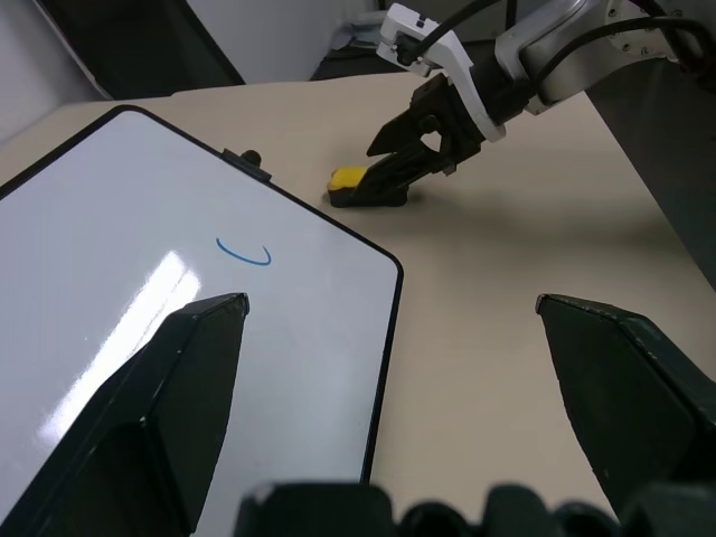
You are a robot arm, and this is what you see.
The estimated depth of the point at x=421, y=392 from the camera is 24.6 cm.
From the viewpoint of this photo, the point at x=251, y=197 is 27.4 cm away.
The camera sees the point at x=519, y=35 at a depth of 28.4 cm.
Comparing how far the point at x=34, y=188 and the point at x=647, y=415 are from the camera, the farther is the point at x=34, y=188.
